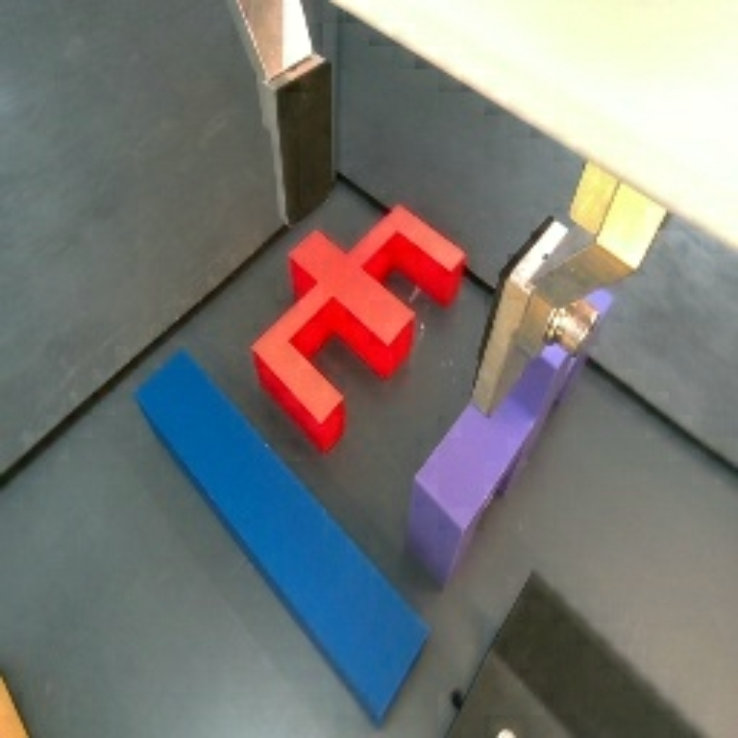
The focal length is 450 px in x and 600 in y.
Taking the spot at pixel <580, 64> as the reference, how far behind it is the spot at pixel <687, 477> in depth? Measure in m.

0.233 m.

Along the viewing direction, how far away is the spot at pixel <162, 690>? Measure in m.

0.237 m.

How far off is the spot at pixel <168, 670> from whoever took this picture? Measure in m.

0.241 m.

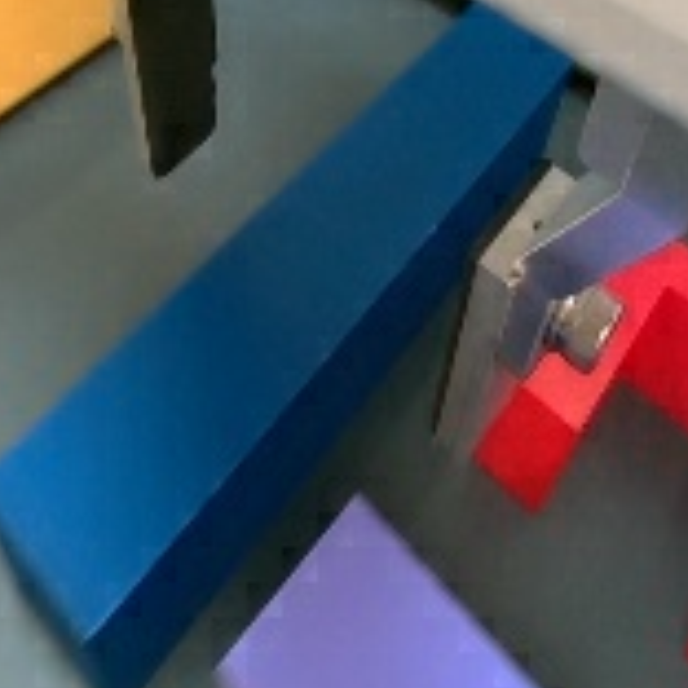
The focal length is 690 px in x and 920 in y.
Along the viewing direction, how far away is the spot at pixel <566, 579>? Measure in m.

0.182 m.

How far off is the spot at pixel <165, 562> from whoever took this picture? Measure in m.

0.133 m.

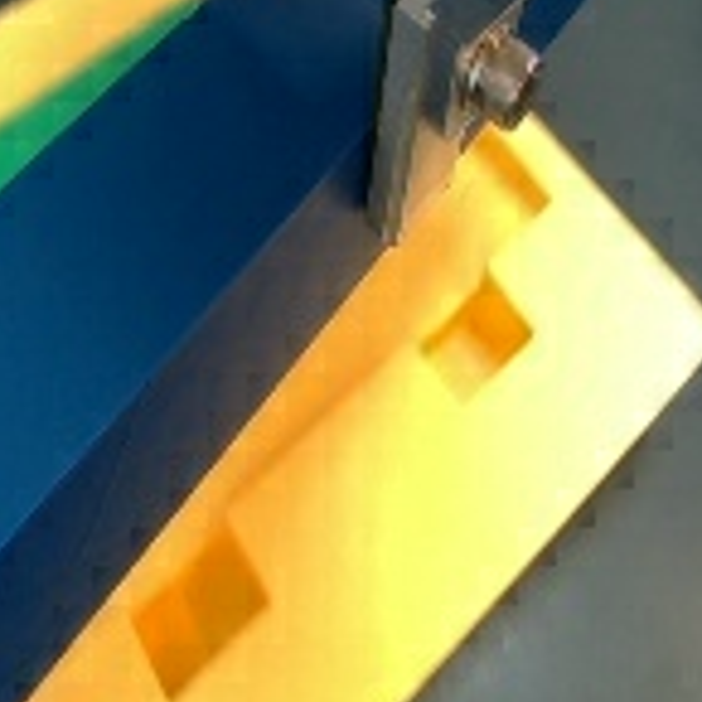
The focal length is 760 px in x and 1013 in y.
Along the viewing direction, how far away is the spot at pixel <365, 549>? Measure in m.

0.215 m.

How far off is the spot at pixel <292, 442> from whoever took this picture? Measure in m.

0.229 m.

